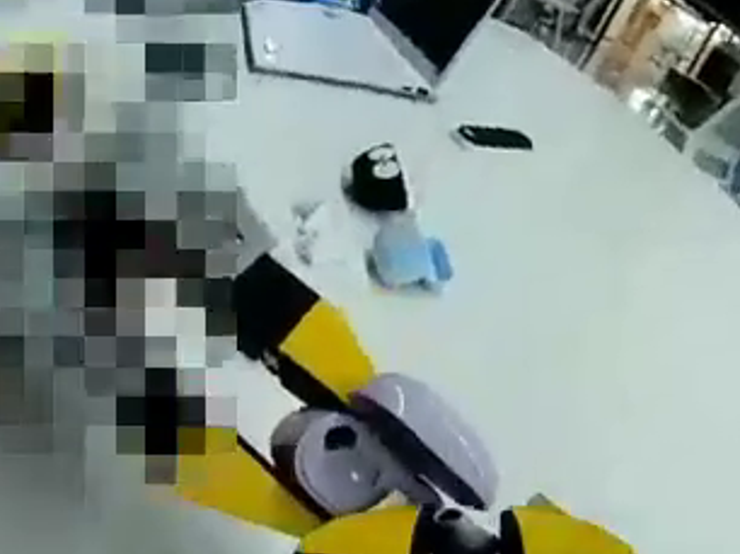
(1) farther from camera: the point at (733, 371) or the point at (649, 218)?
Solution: the point at (649, 218)
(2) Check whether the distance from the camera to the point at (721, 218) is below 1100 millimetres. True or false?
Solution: true
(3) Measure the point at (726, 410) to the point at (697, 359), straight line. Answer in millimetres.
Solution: 61 millimetres
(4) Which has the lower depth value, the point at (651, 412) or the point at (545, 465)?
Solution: the point at (545, 465)
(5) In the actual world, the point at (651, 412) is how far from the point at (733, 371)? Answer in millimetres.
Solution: 164 millimetres
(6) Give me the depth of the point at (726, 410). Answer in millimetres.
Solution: 358 millimetres
